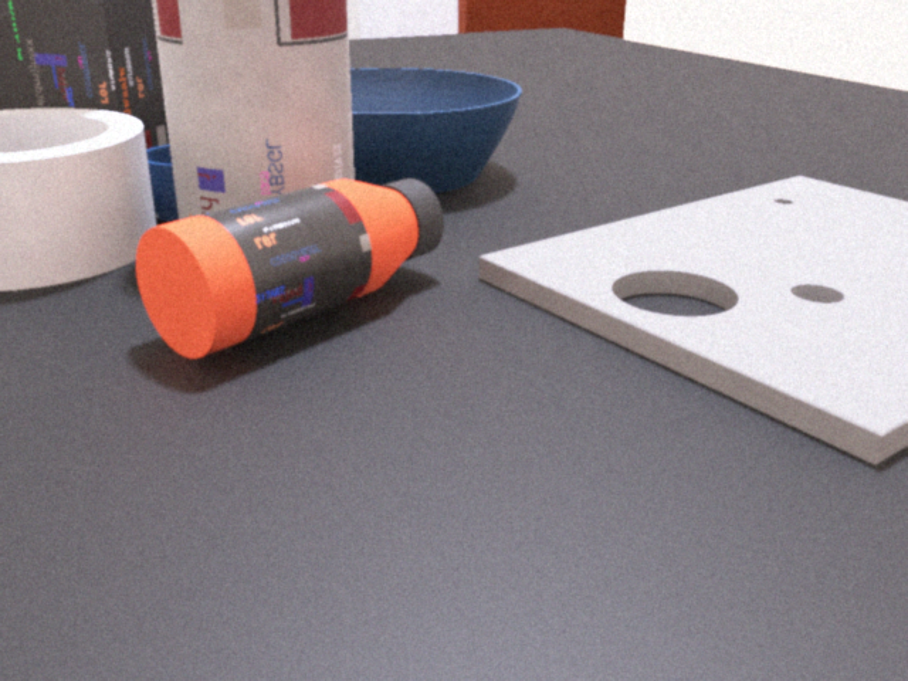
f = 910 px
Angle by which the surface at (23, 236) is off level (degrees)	90
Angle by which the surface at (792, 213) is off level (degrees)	0
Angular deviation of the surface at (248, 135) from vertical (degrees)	0
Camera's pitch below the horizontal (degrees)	25
